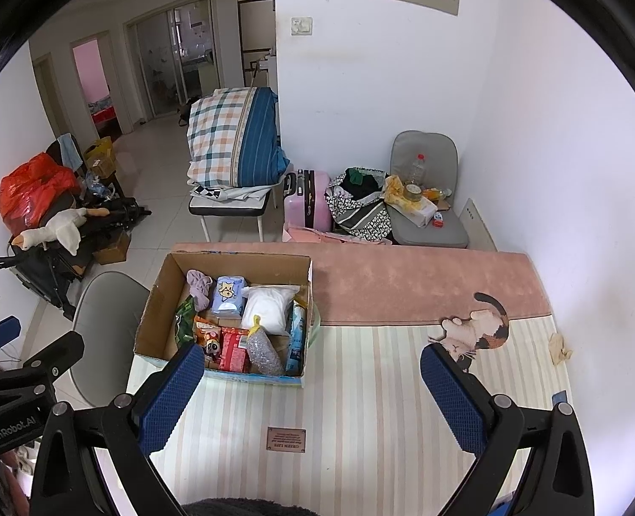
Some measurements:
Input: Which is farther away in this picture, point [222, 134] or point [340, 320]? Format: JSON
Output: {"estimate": "point [222, 134]"}
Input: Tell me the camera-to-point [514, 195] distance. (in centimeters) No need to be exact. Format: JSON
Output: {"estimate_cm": 81}
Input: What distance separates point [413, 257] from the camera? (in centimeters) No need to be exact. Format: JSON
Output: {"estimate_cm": 69}
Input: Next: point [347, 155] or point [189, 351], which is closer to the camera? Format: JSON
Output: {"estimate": "point [189, 351]"}
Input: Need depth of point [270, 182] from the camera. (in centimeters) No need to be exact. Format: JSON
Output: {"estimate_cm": 126}
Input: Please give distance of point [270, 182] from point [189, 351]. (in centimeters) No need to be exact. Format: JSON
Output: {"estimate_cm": 126}
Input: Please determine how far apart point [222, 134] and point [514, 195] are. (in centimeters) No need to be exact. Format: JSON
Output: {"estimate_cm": 136}
